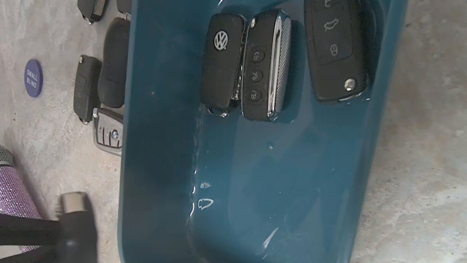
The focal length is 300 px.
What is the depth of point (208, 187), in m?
0.257
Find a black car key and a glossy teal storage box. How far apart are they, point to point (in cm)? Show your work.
Black car key: pixel (333, 29), depth ≈ 17.5 cm
Glossy teal storage box: pixel (240, 196), depth ≈ 24.2 cm
Offset in the image plane ≈ 11.2 cm
Depth offset = 24.2 - 17.5 = 6.7 cm
Straight-line distance = √(offset in the image plane² + depth offset²) = √(11.2² + 6.7²) = 13.1 cm
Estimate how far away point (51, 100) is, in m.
0.414
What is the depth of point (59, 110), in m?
0.404
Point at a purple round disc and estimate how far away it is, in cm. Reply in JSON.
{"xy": [34, 68], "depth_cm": 43.1}
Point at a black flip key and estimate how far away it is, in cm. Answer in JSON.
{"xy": [226, 34], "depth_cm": 21.6}
